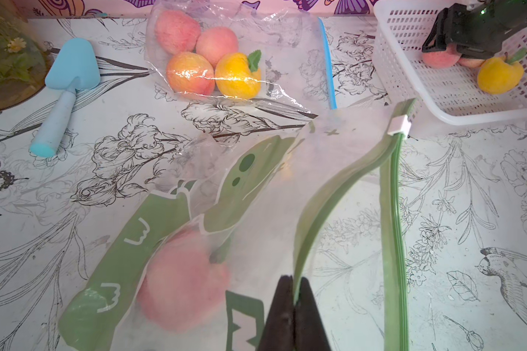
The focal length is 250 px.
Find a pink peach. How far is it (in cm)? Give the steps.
Location: (177, 30)
Edge pixels: (167, 52), (184, 13)
Size in pixels = √((184 - 167)² + (52 - 13)²) = 43 px
True size ≈ 6.4 cm
Depth = focal length × true size / size in pixels = 250 × 6.4 / 43 = 37.2 cm
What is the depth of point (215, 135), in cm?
39.0
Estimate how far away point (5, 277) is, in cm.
26.9
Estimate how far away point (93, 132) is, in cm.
35.7
